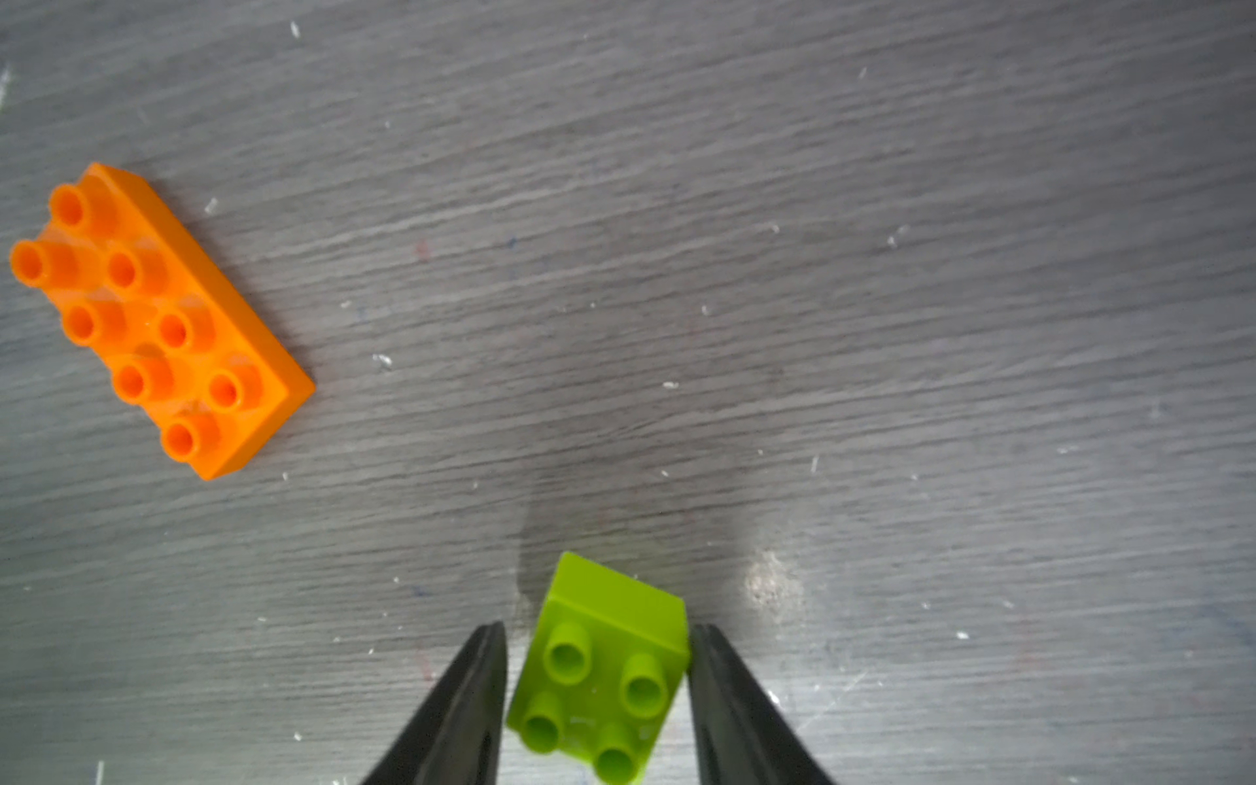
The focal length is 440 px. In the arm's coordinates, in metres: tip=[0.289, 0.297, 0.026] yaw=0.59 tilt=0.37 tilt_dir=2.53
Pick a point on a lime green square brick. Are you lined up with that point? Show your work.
Lime green square brick: pixel (606, 679)
Where the gripper would land: (613, 645)
Error right in the picture ~ 0.000 m
Error up in the picture ~ 0.000 m
Picture right, in the arm's axes = (cos(yaw), sin(yaw)) = (cos(0.59), sin(0.59)) = (0.831, 0.556)
Picture up, in the arm's axes = (-sin(yaw), cos(yaw)) = (-0.556, 0.831)
Move = error right * picture right + error up * picture up = 0.000 * (0.831, 0.556) + 0.000 * (-0.556, 0.831) = (0.000, 0.000) m
Goal = tip + move = (0.289, 0.297) + (0.000, 0.000) = (0.289, 0.297) m
Distance to move = sqrt(0.000**2 + 0.000**2) = 0.000 m
Lined up (within 0.02 m)? 0.000 < 0.02, so yes
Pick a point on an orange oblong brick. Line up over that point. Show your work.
Orange oblong brick: pixel (162, 319)
Where the gripper would land: (613, 645)
Error right in the picture ~ -0.097 m
Error up in the picture ~ 0.065 m
Picture right, in the arm's axes = (cos(yaw), sin(yaw)) = (cos(0.59), sin(0.59)) = (0.831, 0.556)
Picture up, in the arm's axes = (-sin(yaw), cos(yaw)) = (-0.556, 0.831)
Move = error right * picture right + error up * picture up = -0.097 * (0.831, 0.556) + 0.065 * (-0.556, 0.831) = (-0.117, 0.000) m
Goal = tip + move = (0.289, 0.297) + (-0.117, 0.000) = (0.172, 0.297) m
Distance to move = sqrt((-0.117)**2 + 0.000**2) = 0.117 m
Already lined up (within 0.02 m)? 0.117 >= 0.02, so no
